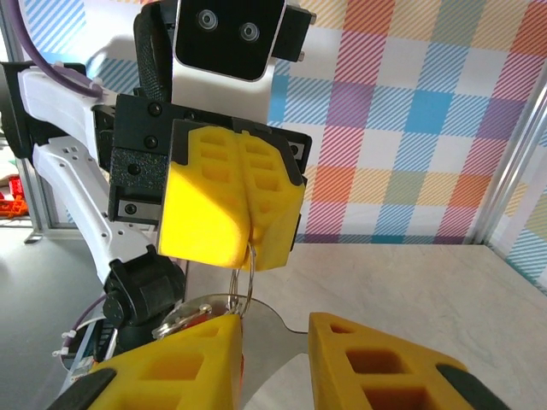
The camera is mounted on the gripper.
<question>Tell me the distance between the camera and pixel (59, 138). (Unit: cm) Tell me briefly.</question>
<answer>42.8 cm or so.</answer>
<question>Pixel (485, 189) is how far from the camera? (Unit: cm) Tell me briefly.</question>
<answer>Looks like 81.8 cm.</answer>
<question>How far off is pixel (357, 329) from whoever took this picture? (Unit: cm) Tell me briefly.</question>
<answer>Somewhere near 7.9 cm.</answer>
<question>In this picture, how far from the camera is pixel (72, 305)? (Unit: cm) Tell me briefly.</question>
<answer>Depth: 51.7 cm.</answer>
<question>What distance is pixel (192, 41) from the camera at? (Unit: cm) Tell me briefly.</question>
<answer>Around 14.7 cm.</answer>
<question>What is the true 3D distance from pixel (72, 305) to pixel (357, 329)? (Unit: cm) Tell me briefly.</question>
<answer>Straight line: 56.0 cm.</answer>
<question>Which of pixel (224, 360) and pixel (492, 118) is at the front, depth-wise? Answer in a sentence.</question>
<answer>Pixel (224, 360) sits closer.</answer>
